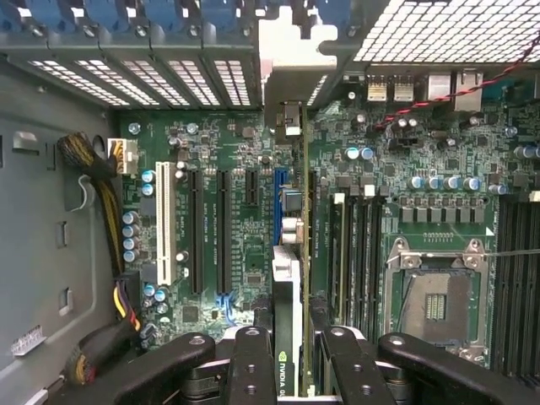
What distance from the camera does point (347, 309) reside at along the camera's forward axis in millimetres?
243

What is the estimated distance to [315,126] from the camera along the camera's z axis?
0.237m

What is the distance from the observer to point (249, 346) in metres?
0.099

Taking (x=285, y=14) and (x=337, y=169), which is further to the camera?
(x=337, y=169)

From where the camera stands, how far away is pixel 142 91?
0.626 ft

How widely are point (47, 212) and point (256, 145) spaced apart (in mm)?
134

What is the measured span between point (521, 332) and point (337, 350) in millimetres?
231

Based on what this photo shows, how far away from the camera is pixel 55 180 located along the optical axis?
17.7cm

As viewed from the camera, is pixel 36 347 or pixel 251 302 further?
pixel 251 302

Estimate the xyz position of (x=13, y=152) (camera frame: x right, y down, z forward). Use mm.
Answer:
(-115, -25, 148)

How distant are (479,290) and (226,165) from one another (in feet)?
0.682

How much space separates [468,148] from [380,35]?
0.407ft

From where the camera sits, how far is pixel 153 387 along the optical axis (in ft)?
0.271

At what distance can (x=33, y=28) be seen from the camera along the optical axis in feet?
0.413

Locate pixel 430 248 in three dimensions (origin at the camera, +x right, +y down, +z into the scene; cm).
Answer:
(11.8, 3.1, 24.2)

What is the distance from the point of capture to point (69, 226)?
0.190 m

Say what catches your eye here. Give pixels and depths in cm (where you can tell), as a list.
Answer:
- gpu (287, 278)
- processor socket (434, 299): 24.4 cm

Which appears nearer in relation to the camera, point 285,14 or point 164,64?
point 285,14
